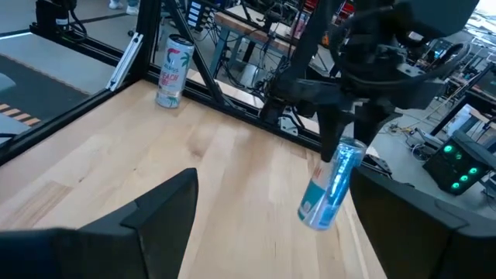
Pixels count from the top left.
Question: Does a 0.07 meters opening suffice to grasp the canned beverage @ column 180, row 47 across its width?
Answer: Yes

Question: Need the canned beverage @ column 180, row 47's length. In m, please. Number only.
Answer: 0.155

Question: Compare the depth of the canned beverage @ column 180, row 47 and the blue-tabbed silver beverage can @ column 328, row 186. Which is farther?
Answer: canned beverage

